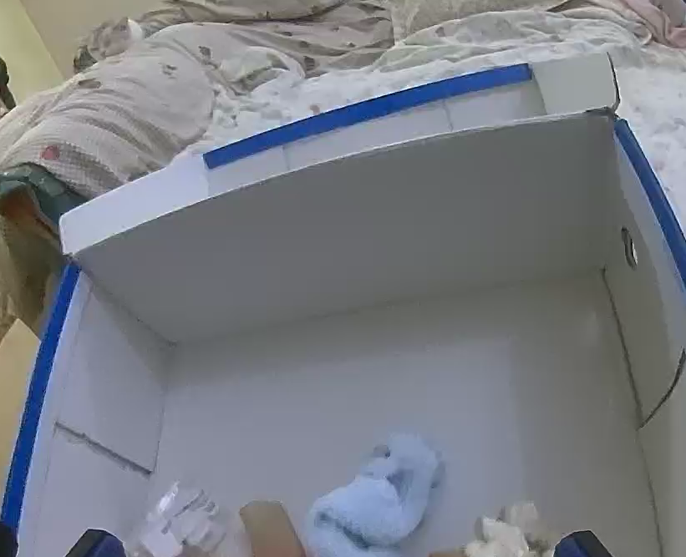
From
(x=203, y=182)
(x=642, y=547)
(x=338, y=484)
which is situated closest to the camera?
(x=642, y=547)

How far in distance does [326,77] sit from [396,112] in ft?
2.106

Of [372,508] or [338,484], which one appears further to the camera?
[338,484]

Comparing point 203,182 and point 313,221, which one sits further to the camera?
point 203,182

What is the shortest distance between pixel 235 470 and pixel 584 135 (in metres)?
0.286

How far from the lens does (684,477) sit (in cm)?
17.3

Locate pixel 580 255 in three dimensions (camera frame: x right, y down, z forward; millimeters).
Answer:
(145, -20, 295)

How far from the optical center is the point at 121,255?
0.313 metres

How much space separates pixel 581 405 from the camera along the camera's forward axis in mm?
259

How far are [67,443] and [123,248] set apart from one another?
0.415 ft

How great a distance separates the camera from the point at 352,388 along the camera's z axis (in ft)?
1.043

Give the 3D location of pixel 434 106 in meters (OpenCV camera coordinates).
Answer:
(0.084, -0.166, 0.465)

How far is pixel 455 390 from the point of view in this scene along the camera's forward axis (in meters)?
0.292

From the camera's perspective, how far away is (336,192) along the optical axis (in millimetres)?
274

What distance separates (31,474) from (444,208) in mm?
273

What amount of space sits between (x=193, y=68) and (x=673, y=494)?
1.136 m

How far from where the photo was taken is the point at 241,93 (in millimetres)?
1101

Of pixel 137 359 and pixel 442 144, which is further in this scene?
pixel 137 359

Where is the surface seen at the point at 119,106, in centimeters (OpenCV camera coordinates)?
(-33.3, -27.7, 70.6)

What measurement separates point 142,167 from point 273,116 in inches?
13.67

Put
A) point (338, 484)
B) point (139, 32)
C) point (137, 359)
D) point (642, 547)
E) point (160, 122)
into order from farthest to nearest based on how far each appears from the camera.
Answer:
1. point (139, 32)
2. point (160, 122)
3. point (137, 359)
4. point (338, 484)
5. point (642, 547)

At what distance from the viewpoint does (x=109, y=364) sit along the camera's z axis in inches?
12.80

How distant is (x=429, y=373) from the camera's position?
1.001 feet
